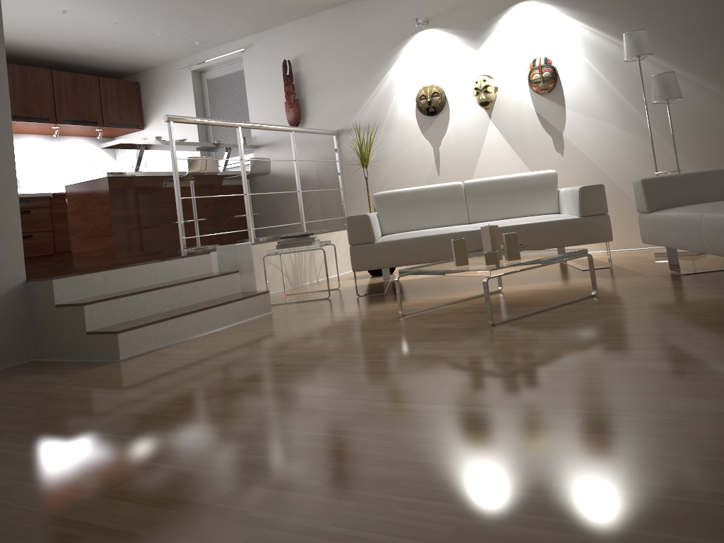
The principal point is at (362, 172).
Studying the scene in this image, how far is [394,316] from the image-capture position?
3.40 metres

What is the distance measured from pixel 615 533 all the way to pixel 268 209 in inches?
246

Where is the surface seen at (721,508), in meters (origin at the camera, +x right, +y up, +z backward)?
(0.62, -0.58, -1.06)

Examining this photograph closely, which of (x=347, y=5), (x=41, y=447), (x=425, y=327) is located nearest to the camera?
(x=41, y=447)

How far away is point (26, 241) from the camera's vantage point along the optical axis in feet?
21.6

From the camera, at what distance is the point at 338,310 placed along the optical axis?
3.87m

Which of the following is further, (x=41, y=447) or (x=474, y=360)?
(x=474, y=360)

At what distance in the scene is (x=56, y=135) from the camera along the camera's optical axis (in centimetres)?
719

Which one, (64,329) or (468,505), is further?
(64,329)

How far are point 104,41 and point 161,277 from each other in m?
3.76

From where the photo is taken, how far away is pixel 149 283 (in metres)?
3.94

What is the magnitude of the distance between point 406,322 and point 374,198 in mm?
1880

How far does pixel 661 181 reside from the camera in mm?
3608

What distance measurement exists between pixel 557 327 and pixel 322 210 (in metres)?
4.29

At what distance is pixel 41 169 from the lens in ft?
24.6

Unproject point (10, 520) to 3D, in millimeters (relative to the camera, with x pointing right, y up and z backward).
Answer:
(-786, -778, -1383)

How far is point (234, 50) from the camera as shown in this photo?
7.34m

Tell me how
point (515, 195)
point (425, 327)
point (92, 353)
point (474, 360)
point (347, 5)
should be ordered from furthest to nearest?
1. point (347, 5)
2. point (515, 195)
3. point (92, 353)
4. point (425, 327)
5. point (474, 360)

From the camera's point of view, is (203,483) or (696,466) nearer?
(696,466)

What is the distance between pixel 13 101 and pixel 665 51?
6.43 m

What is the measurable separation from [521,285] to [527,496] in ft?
9.35

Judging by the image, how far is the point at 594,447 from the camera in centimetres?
137

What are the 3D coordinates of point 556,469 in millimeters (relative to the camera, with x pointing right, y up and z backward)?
(406, -619, -1290)
